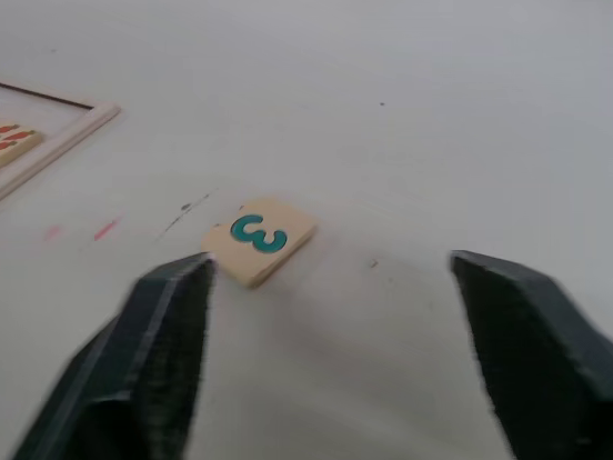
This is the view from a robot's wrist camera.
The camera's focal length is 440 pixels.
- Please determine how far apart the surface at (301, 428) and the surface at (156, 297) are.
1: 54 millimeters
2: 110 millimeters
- 1
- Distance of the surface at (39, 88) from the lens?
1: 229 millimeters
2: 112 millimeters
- 1
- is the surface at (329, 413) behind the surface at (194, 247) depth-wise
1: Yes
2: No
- 2
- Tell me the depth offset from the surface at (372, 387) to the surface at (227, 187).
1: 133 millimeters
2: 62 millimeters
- 2
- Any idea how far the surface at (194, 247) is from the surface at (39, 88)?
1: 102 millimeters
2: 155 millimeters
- 2
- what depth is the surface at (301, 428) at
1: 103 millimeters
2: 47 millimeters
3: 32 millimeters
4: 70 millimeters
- 1
